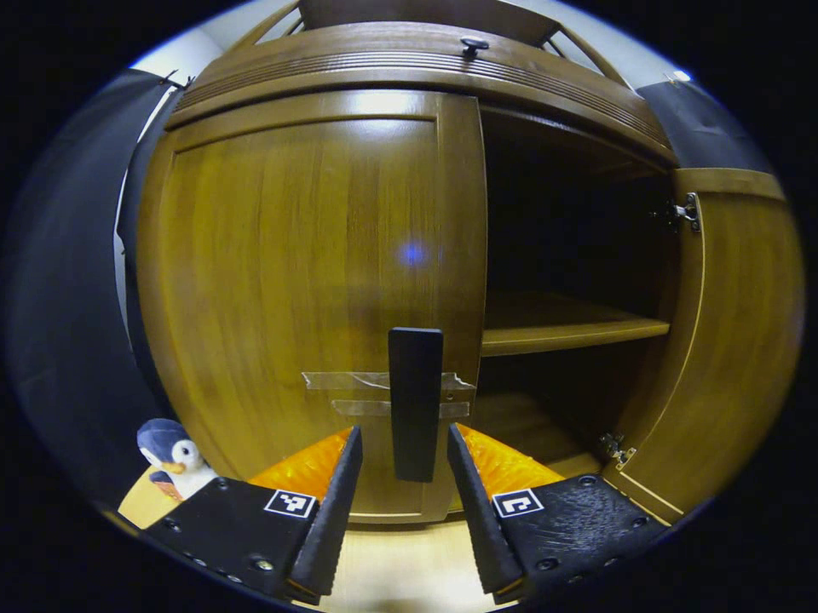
breadth of the slim black vertical handle = 29 mm
